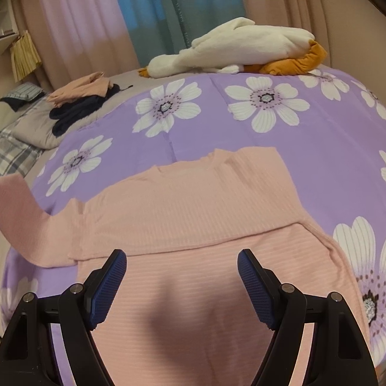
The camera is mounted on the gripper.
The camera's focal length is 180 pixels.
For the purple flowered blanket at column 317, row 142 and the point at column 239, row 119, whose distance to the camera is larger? The point at column 239, row 119.
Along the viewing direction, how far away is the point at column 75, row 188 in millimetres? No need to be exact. 384 millimetres.
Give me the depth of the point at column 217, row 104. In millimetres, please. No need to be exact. 456 millimetres.
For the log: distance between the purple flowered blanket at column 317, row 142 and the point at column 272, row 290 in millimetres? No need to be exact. 359 millimetres.
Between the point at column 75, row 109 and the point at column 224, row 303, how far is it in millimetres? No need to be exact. 793 millimetres.
